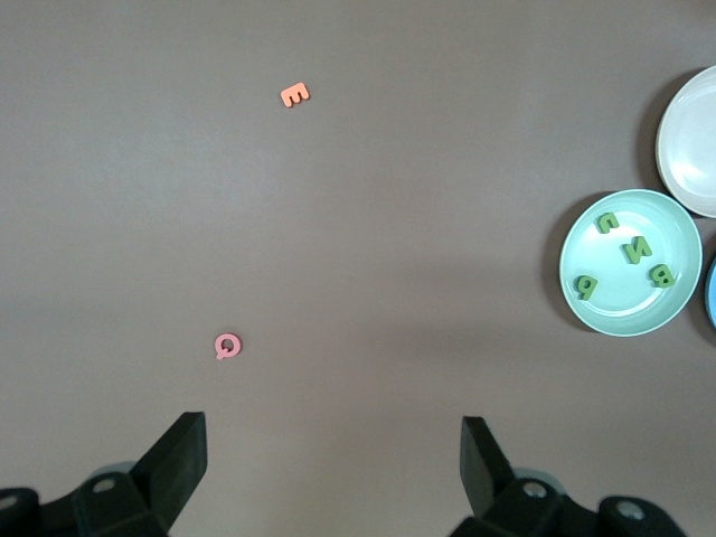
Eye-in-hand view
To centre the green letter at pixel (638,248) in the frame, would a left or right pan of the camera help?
right

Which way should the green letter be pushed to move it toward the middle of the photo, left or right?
left

